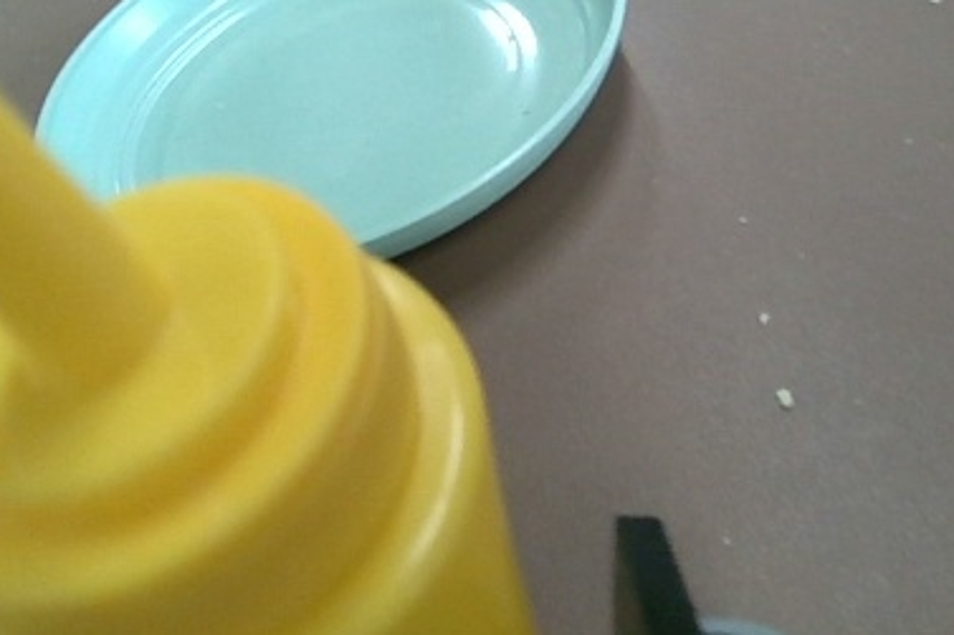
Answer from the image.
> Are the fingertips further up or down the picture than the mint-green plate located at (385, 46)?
down
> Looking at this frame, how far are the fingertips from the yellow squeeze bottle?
about 9.8 centimetres
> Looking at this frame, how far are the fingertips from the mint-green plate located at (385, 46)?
about 22.0 centimetres
